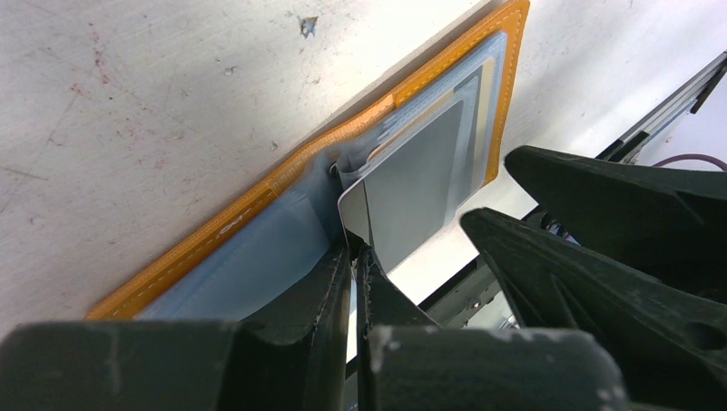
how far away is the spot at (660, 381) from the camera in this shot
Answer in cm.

12.5 cm

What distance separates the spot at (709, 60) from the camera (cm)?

43.7 cm

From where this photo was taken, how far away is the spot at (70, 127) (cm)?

7.0 cm

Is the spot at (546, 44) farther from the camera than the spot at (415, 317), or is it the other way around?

the spot at (546, 44)

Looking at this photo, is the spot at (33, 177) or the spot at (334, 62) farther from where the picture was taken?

the spot at (334, 62)

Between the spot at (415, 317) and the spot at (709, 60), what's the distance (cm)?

55.4 cm

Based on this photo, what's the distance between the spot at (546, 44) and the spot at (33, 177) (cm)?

18.1 cm

